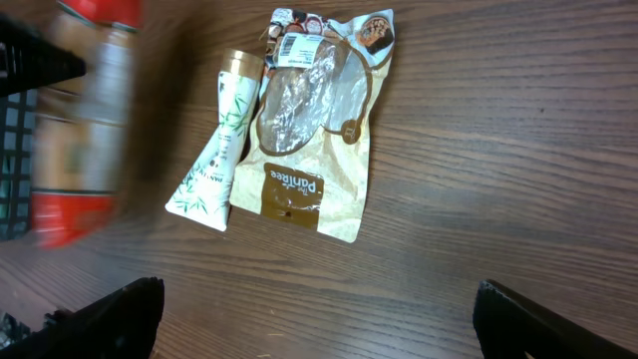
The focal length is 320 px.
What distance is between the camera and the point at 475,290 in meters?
0.290

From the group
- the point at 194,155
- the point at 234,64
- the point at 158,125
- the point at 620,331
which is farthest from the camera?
the point at 158,125

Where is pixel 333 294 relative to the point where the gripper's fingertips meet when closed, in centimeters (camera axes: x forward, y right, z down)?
(25.0, 1.9, 9.0)

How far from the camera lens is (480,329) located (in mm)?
91

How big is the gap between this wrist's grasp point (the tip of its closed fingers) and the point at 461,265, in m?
0.245

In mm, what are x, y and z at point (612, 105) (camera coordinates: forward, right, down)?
(254, 236, -58)

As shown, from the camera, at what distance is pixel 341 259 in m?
0.343

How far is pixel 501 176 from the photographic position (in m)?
0.284

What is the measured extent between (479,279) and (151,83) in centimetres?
49.0

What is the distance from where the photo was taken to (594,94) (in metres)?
0.259

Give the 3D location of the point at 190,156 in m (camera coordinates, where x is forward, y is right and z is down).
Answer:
(0.436, -0.169, -0.030)

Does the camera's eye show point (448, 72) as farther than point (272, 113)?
No

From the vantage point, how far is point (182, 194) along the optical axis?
38.2 centimetres

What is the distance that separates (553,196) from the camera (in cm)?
26.8

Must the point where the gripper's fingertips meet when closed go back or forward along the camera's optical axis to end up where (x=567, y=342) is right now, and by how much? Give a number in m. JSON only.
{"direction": "back", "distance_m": 0.034}

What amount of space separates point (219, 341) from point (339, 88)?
0.339 metres

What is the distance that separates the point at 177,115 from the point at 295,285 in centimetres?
28.1

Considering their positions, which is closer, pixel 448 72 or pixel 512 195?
pixel 512 195

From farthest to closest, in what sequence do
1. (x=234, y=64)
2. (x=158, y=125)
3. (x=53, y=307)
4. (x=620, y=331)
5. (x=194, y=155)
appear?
(x=53, y=307)
(x=158, y=125)
(x=194, y=155)
(x=234, y=64)
(x=620, y=331)

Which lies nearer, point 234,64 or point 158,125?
point 234,64

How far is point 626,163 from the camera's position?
0.250 meters

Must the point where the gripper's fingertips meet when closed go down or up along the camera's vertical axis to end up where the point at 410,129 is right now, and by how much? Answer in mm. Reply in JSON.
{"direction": "up", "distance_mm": 83}

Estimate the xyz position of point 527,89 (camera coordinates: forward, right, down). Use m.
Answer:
(0.278, 0.184, -0.077)

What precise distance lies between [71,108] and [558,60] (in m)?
0.462

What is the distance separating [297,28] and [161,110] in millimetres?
242

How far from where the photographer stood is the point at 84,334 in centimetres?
6.5

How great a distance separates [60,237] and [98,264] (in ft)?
0.546
